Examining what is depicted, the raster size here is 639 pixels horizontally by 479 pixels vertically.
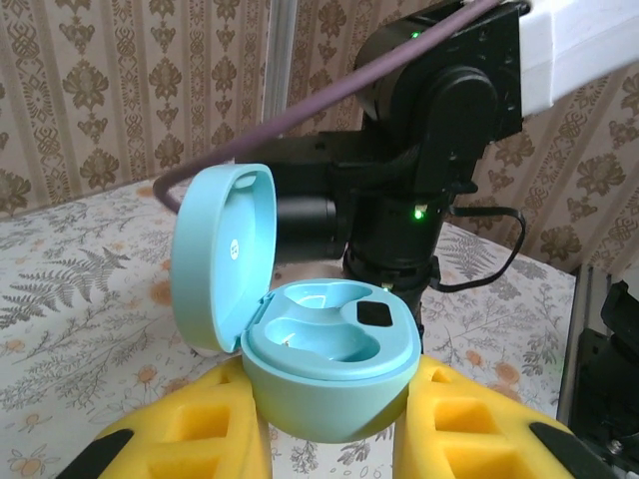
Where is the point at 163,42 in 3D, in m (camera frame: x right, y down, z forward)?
(-0.274, -0.339, 0.661)

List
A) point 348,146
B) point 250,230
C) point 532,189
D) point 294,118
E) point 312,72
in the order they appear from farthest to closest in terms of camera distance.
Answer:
point 312,72 > point 532,189 > point 348,146 > point 294,118 > point 250,230

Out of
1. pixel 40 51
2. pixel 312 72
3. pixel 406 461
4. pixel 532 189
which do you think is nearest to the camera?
pixel 406 461

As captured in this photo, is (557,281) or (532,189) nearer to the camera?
(557,281)

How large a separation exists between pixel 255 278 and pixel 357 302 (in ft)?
0.102

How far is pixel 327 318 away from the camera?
92 mm

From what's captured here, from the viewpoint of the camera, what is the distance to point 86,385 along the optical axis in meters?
0.353

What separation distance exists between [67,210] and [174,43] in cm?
34.0

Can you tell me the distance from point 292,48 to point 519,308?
70.7 centimetres

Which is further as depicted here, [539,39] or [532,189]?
[532,189]

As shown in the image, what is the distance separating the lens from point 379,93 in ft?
0.605

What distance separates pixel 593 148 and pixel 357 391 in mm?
728

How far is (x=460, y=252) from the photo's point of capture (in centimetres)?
65.9

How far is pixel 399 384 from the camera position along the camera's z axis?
73mm

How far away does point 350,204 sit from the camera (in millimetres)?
211

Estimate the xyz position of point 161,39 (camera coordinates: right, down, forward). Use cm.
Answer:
(-27.5, -34.1, 65.5)

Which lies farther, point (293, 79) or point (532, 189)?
point (293, 79)

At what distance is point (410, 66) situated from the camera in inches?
6.56

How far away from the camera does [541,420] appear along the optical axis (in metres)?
0.064

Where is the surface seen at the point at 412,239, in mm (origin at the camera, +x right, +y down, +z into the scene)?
(52, -1, 225)

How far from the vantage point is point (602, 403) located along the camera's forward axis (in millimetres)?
419

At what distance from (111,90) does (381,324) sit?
2.273 ft

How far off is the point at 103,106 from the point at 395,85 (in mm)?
613
